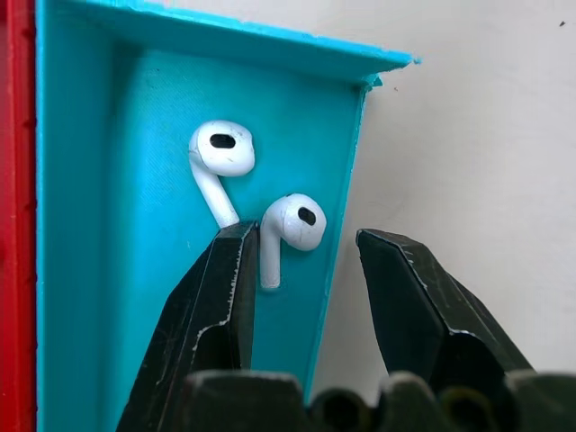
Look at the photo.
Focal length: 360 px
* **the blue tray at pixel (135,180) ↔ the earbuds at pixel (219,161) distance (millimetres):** 29
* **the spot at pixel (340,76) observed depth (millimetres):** 95
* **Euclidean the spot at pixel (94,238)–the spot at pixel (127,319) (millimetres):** 31
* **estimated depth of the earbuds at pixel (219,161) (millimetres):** 94
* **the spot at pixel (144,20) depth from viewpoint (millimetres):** 70
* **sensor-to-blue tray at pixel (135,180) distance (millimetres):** 104
